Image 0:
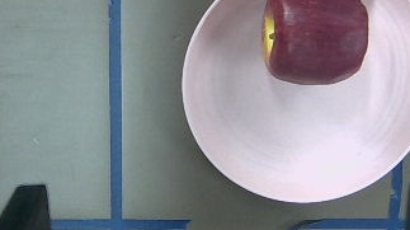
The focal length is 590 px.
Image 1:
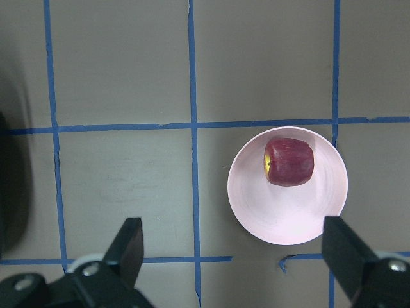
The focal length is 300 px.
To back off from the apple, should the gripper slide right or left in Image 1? Left
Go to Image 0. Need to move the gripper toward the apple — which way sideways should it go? Right
